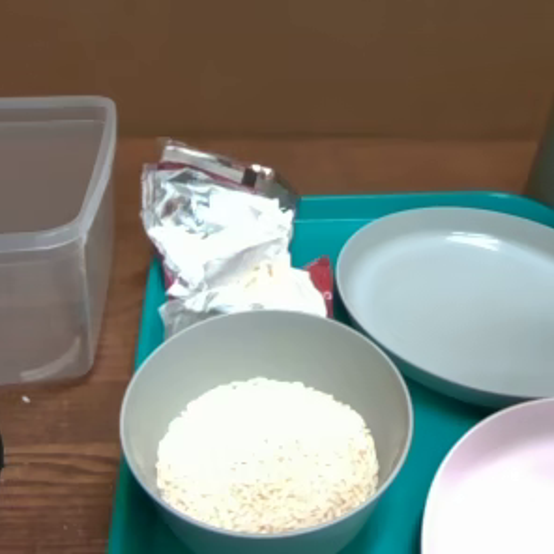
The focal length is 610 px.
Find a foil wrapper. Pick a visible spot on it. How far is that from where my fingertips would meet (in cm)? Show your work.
Where the fingertips would meet: pixel (285, 434), depth ~ 9.5 cm
Foil wrapper: pixel (219, 204), depth ~ 38.8 cm
Forward = object depth - fingertip depth = 38.8 - 9.5 = 29.3 cm
Right of the fingertips ~ -4.5 cm
Down from the fingertips ~ -4.3 cm
Straight-line distance = sqrt(forward**2 + right**2 + down**2) = sqrt(29.3**2 + (-4.5)**2 + (-4.3)**2) = 30.0 cm
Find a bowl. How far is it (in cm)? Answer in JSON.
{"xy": [274, 345], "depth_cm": 30.3}
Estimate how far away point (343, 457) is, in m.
0.266
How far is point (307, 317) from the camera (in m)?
0.296
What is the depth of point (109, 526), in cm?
25.4
